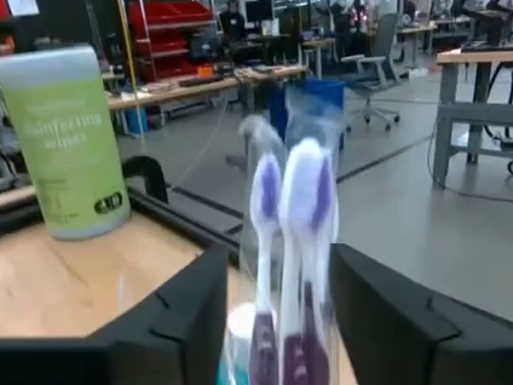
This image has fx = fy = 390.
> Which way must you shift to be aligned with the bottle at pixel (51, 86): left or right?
left
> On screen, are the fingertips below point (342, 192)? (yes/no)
yes
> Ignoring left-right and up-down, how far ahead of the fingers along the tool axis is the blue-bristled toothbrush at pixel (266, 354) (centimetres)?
about 1.6 cm
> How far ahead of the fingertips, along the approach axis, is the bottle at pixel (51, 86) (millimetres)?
about 322 mm
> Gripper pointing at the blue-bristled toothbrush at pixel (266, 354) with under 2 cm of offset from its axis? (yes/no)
no
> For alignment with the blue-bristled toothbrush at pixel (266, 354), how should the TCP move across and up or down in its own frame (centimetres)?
left 0.1 cm and down 4.8 cm
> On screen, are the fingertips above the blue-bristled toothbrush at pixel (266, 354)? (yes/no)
yes
